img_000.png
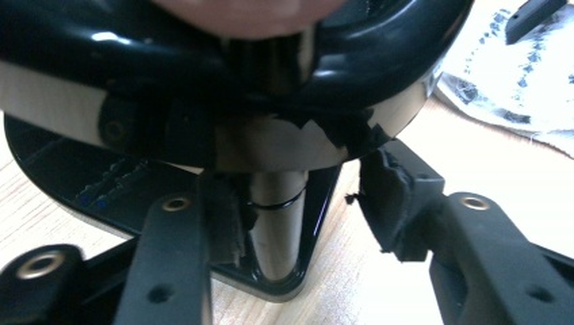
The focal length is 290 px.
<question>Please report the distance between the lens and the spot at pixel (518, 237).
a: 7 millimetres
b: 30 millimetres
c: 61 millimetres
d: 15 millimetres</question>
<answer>c</answer>
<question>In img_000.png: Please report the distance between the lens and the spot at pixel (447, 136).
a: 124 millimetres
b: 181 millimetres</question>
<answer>b</answer>
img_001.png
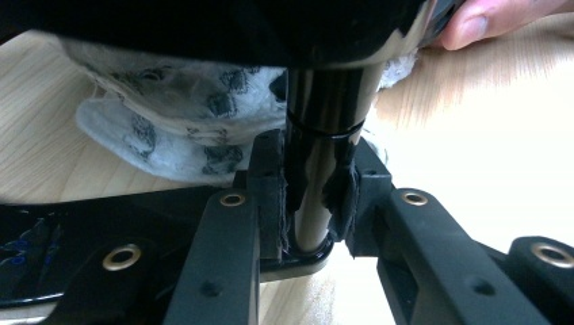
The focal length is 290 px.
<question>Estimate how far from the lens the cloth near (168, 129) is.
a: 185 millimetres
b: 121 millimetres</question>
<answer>b</answer>
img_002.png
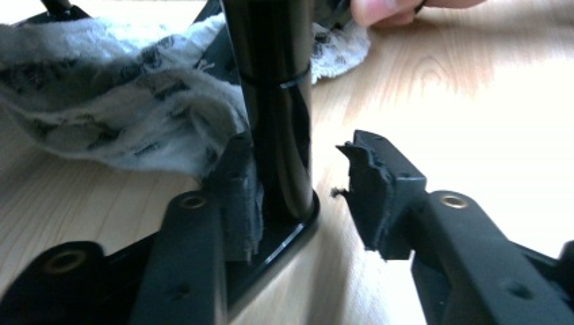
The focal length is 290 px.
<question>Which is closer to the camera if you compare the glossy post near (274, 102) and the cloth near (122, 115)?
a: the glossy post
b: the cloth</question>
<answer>a</answer>
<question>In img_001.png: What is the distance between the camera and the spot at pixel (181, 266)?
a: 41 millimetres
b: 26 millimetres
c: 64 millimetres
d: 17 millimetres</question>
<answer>c</answer>
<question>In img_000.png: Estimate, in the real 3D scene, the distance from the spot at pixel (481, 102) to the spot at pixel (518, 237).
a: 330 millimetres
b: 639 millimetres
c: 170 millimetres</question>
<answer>c</answer>
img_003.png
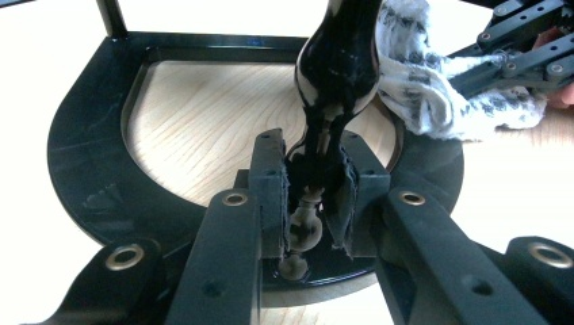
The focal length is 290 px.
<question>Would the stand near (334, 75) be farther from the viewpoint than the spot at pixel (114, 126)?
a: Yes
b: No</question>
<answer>b</answer>
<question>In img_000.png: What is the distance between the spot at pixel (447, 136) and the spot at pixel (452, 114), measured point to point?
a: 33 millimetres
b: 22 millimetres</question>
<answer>b</answer>
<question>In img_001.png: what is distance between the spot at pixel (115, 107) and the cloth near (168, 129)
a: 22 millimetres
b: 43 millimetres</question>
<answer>b</answer>
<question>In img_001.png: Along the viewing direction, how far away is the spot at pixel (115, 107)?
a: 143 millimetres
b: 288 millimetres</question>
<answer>a</answer>
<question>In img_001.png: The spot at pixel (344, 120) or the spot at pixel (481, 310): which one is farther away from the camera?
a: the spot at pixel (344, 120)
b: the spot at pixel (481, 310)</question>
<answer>a</answer>
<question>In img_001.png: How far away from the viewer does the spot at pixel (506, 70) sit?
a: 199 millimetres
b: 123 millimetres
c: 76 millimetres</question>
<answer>a</answer>
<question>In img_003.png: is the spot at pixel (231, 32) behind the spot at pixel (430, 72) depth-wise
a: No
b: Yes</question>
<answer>b</answer>
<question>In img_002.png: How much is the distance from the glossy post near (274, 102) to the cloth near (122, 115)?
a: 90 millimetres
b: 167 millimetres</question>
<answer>a</answer>
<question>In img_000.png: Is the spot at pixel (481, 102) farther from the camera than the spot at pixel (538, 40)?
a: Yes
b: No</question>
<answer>b</answer>
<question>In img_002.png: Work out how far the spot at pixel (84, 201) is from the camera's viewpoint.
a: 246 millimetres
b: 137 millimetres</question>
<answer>b</answer>
